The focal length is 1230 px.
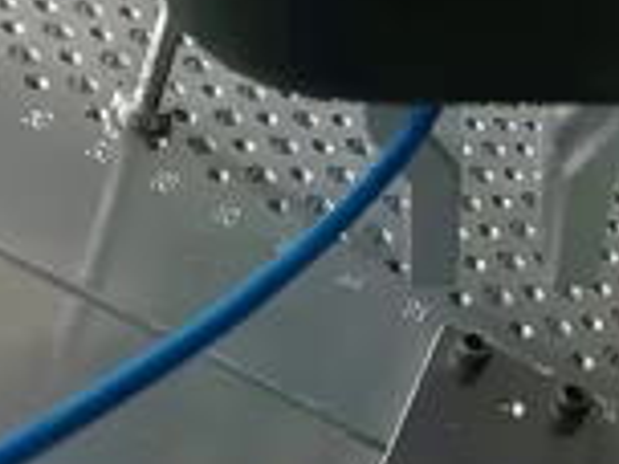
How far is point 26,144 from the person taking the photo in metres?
0.347

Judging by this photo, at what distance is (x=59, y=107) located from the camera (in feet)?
1.196

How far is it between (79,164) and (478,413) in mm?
129

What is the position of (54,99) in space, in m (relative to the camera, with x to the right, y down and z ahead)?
(-0.074, -0.039, 0.367)

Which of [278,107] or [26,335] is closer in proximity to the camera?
[26,335]

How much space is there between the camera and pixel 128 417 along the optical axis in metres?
0.283

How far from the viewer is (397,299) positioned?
0.348m

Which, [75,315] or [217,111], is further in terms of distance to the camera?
[217,111]

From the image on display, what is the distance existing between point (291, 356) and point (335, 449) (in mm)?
31

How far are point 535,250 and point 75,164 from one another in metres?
0.145

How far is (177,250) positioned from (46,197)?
0.037 m

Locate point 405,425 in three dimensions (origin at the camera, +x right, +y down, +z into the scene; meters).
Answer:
(0.024, 0.048, 0.305)

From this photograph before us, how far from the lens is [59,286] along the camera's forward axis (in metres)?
0.310

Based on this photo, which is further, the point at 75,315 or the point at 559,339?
the point at 559,339

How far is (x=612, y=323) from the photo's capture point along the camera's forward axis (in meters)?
0.373

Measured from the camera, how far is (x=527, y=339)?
353mm

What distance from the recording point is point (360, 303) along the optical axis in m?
0.342
